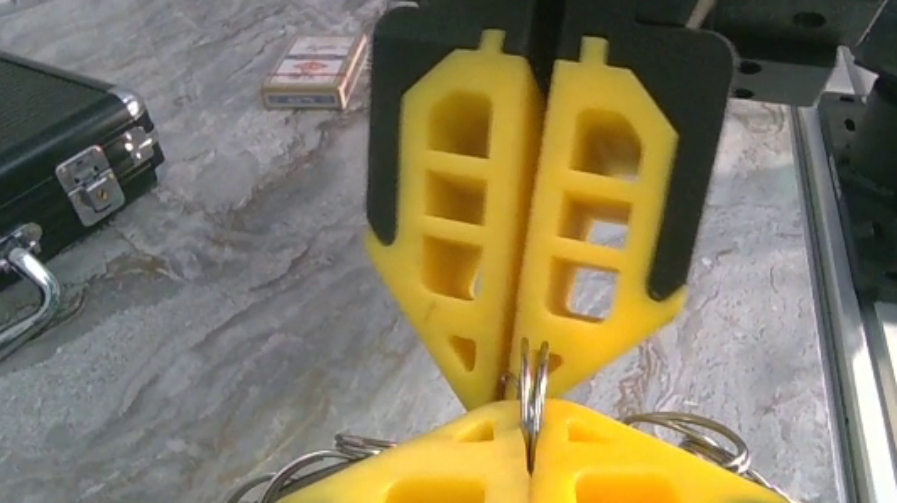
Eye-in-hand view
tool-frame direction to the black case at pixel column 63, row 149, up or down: down
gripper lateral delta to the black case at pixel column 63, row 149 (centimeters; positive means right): -24
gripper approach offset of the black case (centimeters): 25
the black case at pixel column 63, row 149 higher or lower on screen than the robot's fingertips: higher
